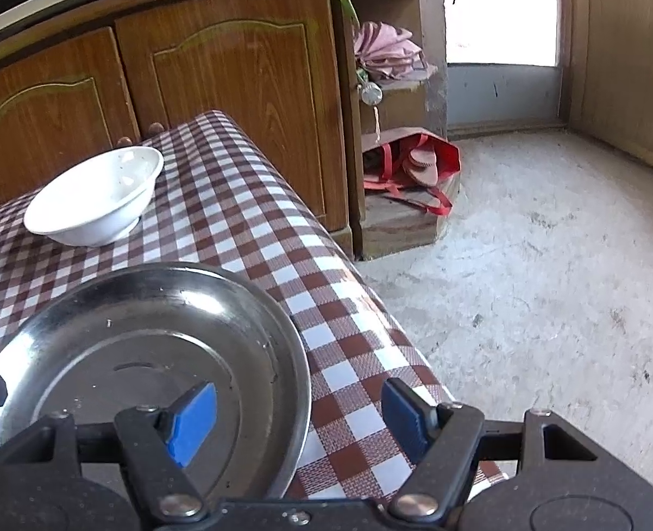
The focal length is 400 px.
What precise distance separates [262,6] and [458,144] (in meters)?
1.16

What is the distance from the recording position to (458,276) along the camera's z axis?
0.93m

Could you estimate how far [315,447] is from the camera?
17.1cm

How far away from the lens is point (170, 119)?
631mm

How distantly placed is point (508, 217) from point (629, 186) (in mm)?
720

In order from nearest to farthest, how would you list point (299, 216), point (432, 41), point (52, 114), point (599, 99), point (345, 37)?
point (299, 216) < point (52, 114) < point (345, 37) < point (432, 41) < point (599, 99)

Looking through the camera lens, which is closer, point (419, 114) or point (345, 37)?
point (345, 37)

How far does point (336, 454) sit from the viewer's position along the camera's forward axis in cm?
16.8

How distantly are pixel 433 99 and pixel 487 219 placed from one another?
498 mm

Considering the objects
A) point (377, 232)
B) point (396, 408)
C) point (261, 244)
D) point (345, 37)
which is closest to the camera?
point (396, 408)

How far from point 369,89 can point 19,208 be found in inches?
23.66

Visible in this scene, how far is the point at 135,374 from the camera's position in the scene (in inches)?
8.33

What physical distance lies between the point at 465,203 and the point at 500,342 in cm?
54.5

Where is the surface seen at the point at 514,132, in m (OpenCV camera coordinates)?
(0.868, -0.614, 1.646)

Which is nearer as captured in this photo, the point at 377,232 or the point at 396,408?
the point at 396,408

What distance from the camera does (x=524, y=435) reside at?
7.4cm

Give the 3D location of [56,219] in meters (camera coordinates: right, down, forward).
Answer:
(-0.268, -0.050, 0.337)

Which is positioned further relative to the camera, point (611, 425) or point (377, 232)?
point (377, 232)

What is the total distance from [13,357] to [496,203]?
49.17 inches

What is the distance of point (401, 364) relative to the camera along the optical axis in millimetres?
206

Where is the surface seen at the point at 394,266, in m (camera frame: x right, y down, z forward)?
(0.166, 0.002, 0.978)

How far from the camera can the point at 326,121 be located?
0.73 meters

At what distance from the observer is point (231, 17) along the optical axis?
567mm
